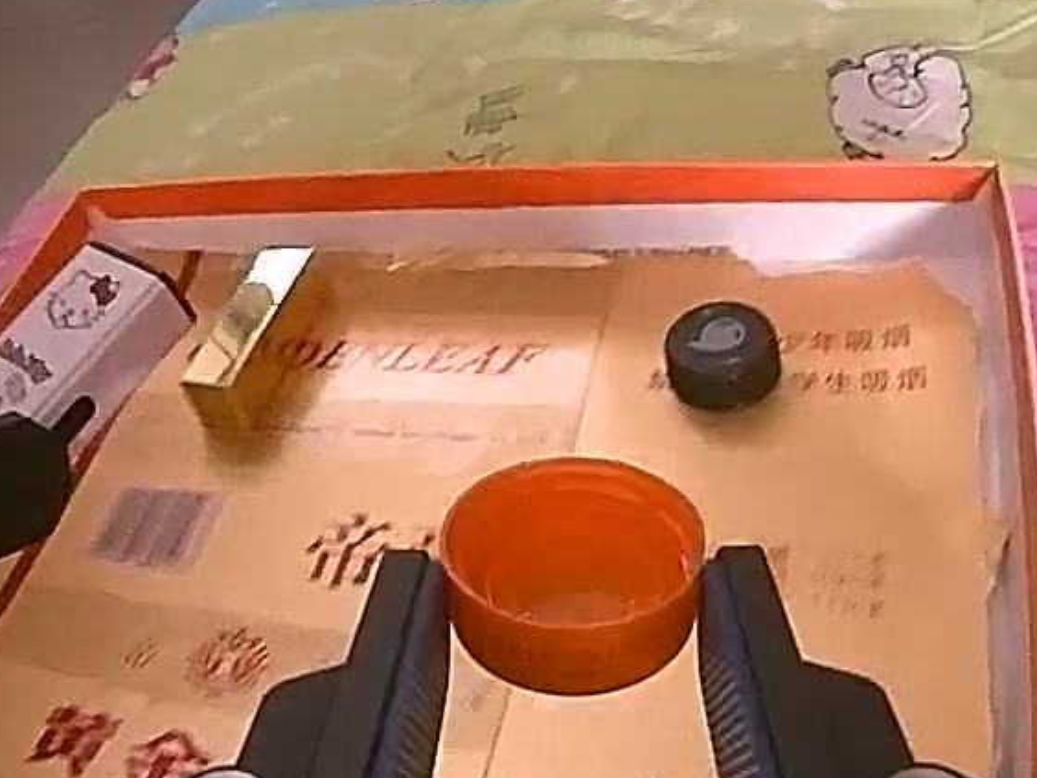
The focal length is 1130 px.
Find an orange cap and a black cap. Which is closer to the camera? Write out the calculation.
Orange cap: at (574, 561), depth ≈ 12.7 cm
Black cap: at (729, 363), depth ≈ 28.2 cm
Depths: 12.7 < 28.2
Closer: orange cap
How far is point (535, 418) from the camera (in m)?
0.295
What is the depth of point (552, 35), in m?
0.445
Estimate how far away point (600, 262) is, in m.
0.336
